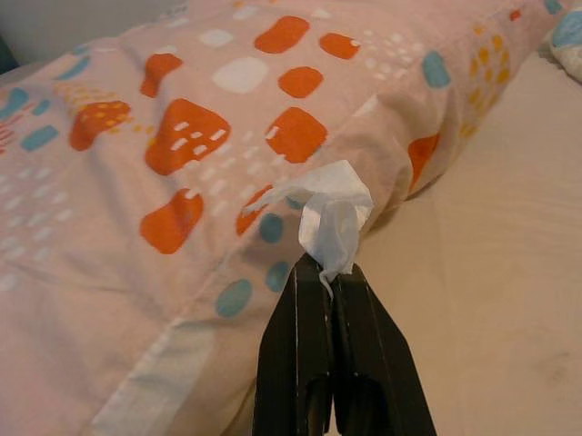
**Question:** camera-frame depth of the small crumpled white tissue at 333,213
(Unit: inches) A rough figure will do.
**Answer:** The small crumpled white tissue at 333,213 sits about 4 inches away.

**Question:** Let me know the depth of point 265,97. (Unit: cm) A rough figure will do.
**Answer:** The depth is 19 centimeters.

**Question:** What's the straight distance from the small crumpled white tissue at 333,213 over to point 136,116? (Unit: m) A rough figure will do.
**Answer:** It's about 0.13 meters.

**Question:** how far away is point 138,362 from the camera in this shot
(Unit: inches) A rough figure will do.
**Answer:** Point 138,362 sits about 5 inches away.

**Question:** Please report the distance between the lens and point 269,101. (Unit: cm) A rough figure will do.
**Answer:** 19 centimeters.

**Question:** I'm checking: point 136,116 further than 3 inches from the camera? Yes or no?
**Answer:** Yes

